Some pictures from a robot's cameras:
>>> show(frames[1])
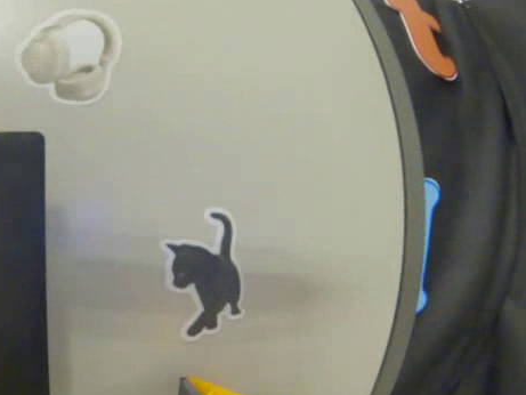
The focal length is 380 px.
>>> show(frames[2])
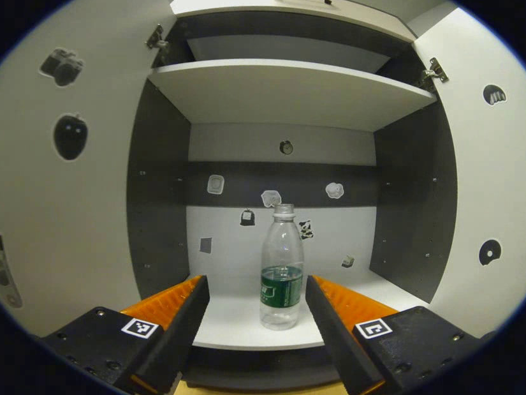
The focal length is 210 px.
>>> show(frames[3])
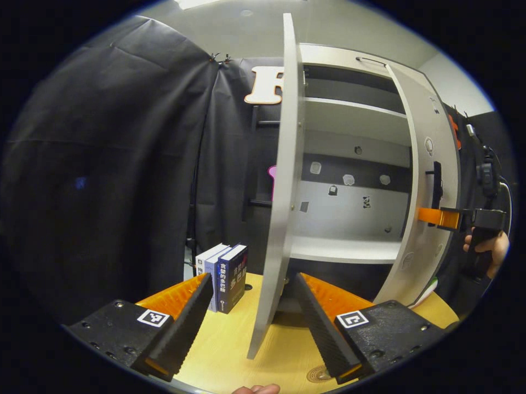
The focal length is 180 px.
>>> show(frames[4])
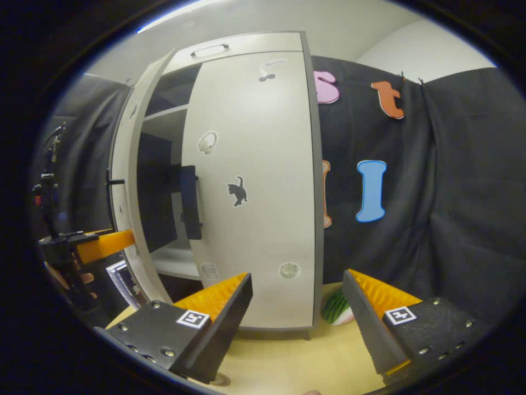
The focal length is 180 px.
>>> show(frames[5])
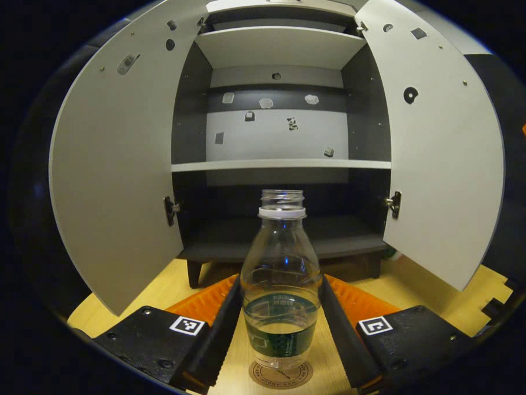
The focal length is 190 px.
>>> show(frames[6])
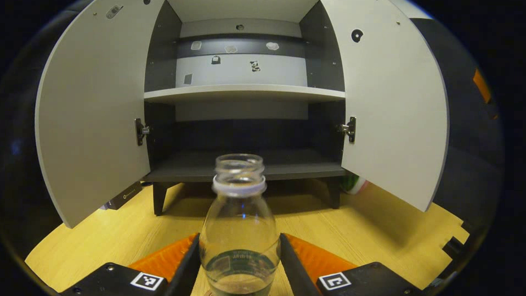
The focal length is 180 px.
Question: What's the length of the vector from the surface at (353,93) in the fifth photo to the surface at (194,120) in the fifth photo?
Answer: 507 mm

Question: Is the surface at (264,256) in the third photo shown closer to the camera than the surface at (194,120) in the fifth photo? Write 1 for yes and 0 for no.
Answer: 0

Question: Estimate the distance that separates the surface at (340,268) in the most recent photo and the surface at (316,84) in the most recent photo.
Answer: 594 mm

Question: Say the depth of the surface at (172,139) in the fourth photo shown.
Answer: 585 mm

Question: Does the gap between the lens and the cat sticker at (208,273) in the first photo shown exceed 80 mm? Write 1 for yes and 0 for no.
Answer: 1

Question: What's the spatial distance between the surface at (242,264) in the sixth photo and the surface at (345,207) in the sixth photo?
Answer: 445 mm

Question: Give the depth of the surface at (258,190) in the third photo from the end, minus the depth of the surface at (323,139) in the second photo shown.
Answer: -175 mm

